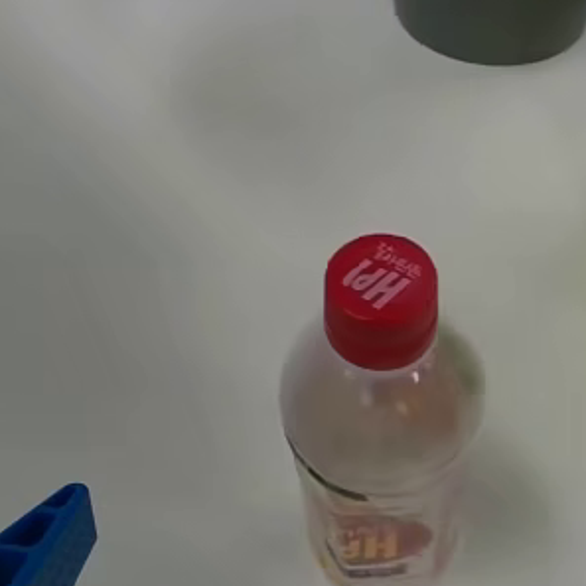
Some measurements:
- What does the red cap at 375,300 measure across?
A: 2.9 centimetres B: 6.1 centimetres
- A
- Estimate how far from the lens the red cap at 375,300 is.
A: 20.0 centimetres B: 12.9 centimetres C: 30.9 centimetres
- A
